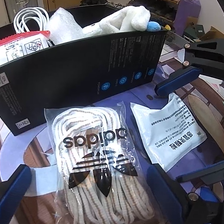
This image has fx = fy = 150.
Query: is the red-edged white pack seen at (18, 48) further away than 0.17 meters from cam
Result: no
Query: Compare the depth of the sachet seen at (169, 129) and the point at (87, 58). Which is farther?
Result: the sachet seen at (169, 129)
Query: What is the direct line distance between the white plush toy seen at (122, 20) and the red-edged white pack seen at (18, 48)?
Result: 0.097 meters
Query: Depth of the white plush toy seen at (122, 20) from the viewer?
Result: 0.124 meters
Query: If you stretched a string from the black box seen at (71, 83) straight to the point at (120, 210), how long would it be?
Result: 0.104 meters
Query: the depth at the black box seen at (71, 83)?
Result: 0.121 meters
Query: How far away does the point at (204, 70) sit from the point where this was shot?
Result: 0.119 meters
Query: Need depth of the point at (120, 210) from the camera.
Result: 0.084 meters
